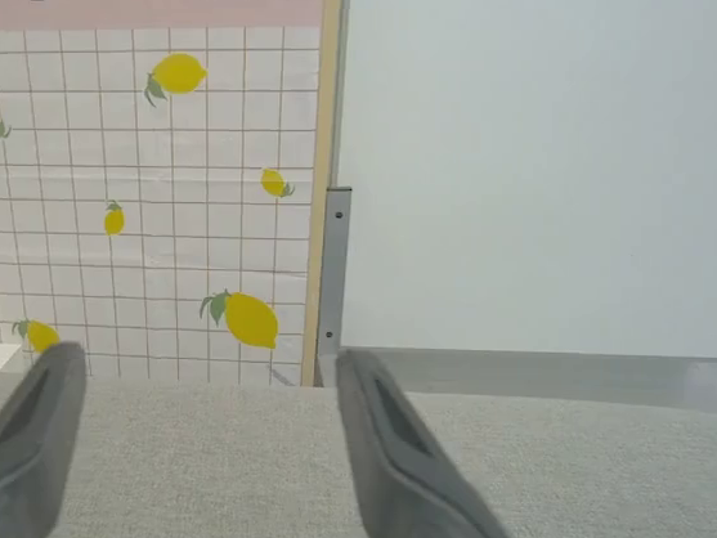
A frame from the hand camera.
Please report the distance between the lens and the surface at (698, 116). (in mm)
From where the picture was taken, the surface at (698, 116) is about 1095 millimetres away.
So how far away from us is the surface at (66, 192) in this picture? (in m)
From the viewpoint of this photo, the surface at (66, 192) is 0.864 metres away.
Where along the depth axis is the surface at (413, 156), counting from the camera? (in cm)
The surface at (413, 156) sits 106.9 centimetres from the camera.
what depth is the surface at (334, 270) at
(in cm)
The camera sees the surface at (334, 270) at a depth of 108.6 centimetres.
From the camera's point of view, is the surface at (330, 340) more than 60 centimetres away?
yes
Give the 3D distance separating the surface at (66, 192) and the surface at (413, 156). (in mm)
The 3D distance between the surface at (66, 192) and the surface at (413, 156) comes to 541 millimetres.
